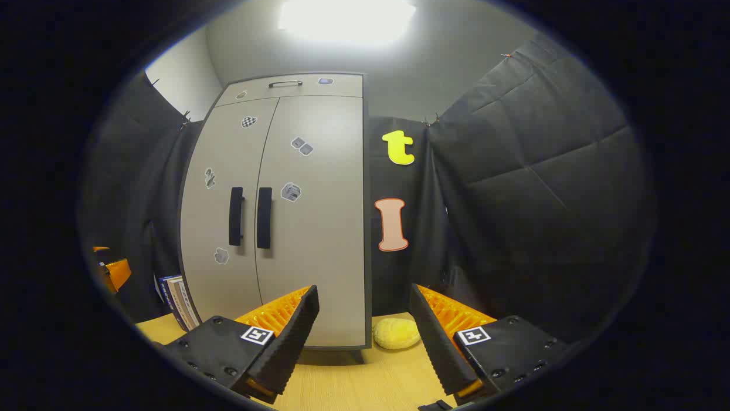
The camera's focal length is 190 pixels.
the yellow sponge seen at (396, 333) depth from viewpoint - 54.0 cm
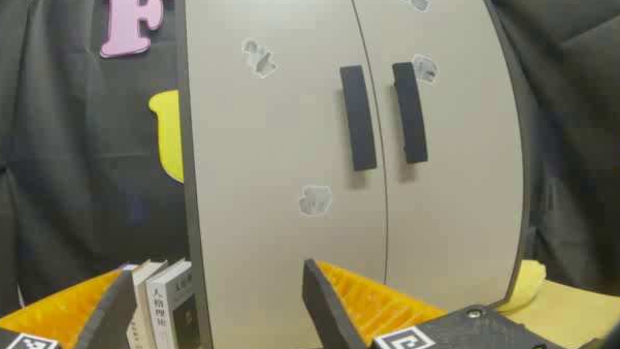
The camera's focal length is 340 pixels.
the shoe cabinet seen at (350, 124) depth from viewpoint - 42.2 cm
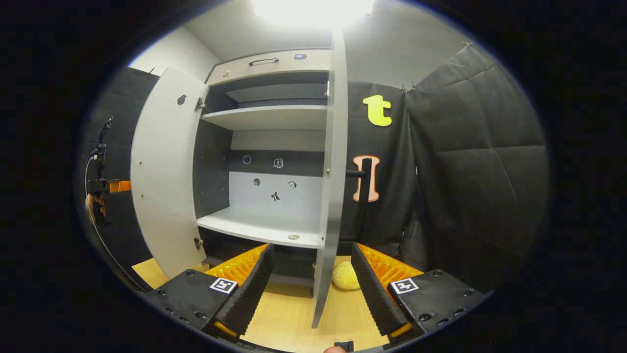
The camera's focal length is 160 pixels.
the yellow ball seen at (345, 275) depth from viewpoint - 25.7 cm
